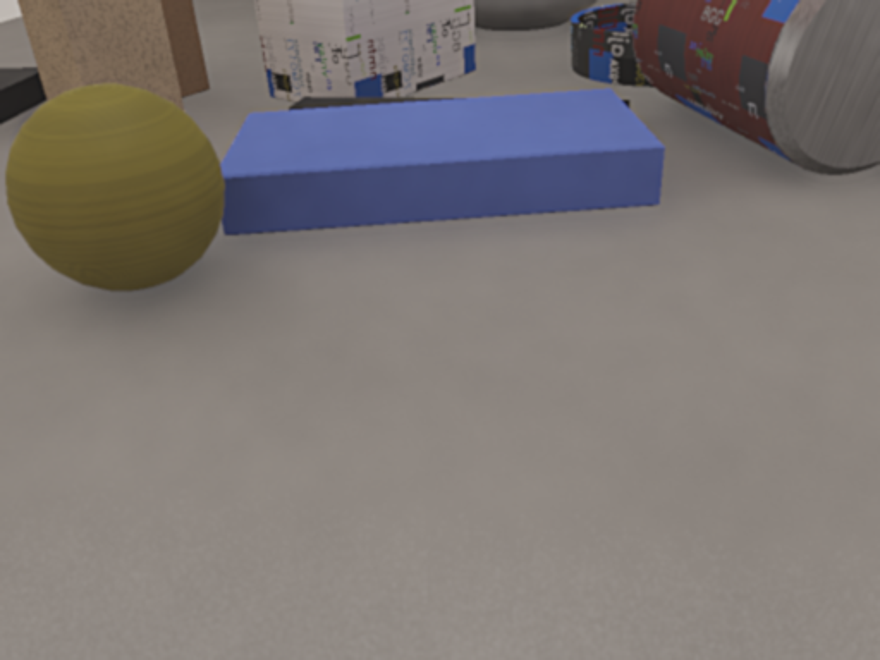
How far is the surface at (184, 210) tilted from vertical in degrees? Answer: 0
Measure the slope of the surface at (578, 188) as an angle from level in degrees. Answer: 90
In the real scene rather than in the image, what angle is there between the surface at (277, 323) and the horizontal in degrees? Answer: 0
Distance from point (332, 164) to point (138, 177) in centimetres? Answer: 7.1
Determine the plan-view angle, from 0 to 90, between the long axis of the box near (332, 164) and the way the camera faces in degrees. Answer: 89
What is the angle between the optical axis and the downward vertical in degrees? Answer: 59
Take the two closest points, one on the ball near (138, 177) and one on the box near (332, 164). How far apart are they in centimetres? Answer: 0.6
